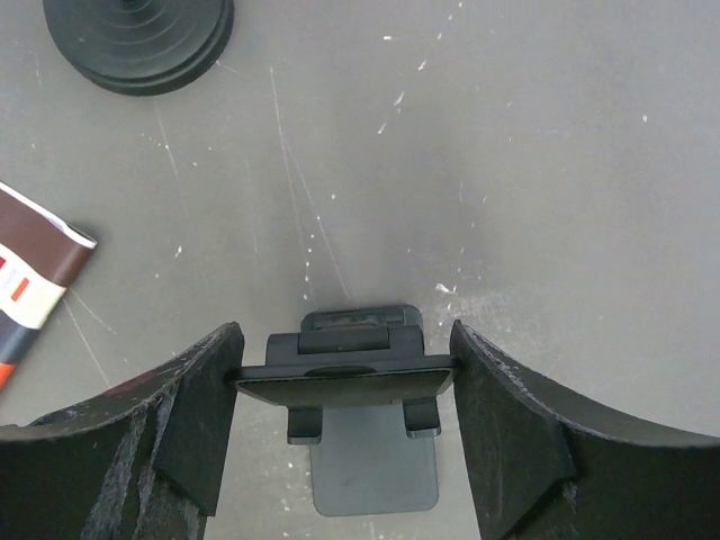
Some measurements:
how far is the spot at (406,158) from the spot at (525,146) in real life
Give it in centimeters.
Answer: 7.6cm
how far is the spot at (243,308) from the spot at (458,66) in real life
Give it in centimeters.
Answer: 20.2cm
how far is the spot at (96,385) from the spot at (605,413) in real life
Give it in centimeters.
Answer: 26.7cm
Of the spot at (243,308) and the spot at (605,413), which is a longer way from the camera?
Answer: the spot at (243,308)
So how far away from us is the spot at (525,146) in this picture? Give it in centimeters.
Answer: 27.5cm
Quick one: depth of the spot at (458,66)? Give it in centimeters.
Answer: 27.9cm
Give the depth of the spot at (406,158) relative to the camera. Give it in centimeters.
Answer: 27.2cm
